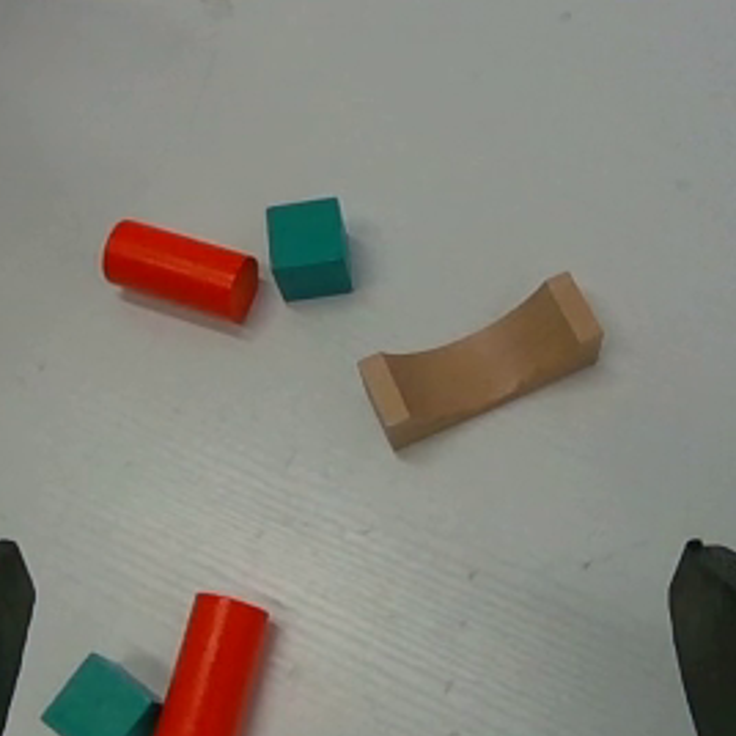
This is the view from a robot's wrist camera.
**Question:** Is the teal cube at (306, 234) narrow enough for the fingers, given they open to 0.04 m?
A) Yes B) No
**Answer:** A)

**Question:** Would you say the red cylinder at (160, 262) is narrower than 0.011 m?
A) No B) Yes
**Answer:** A)

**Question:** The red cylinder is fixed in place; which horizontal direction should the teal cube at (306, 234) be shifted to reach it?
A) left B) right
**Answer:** A)

